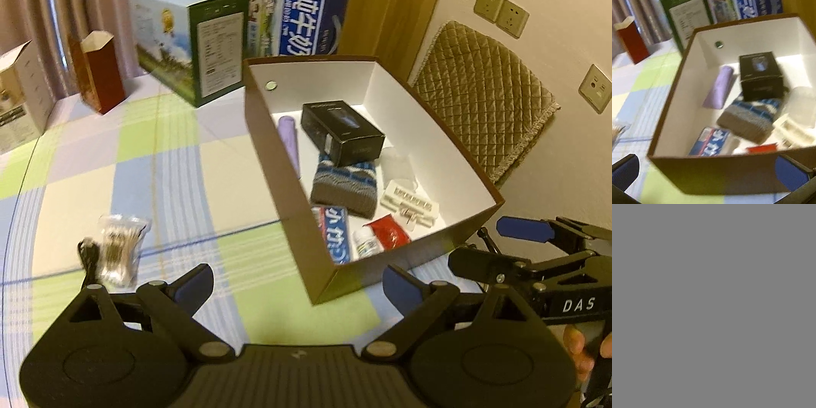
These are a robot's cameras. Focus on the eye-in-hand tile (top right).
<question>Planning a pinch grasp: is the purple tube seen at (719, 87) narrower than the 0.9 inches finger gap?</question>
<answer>no</answer>
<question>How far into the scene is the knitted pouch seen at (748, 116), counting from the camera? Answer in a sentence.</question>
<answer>Seen from the camera, the knitted pouch seen at (748, 116) lies at a depth of 14.0 inches.</answer>
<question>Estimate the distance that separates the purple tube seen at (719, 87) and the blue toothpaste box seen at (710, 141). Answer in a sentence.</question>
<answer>Measured in 3D, the distance from the purple tube seen at (719, 87) to the blue toothpaste box seen at (710, 141) is 5.9 inches.</answer>
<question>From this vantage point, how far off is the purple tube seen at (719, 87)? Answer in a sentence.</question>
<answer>The purple tube seen at (719, 87) appears at a camera distance of 17.6 inches.</answer>
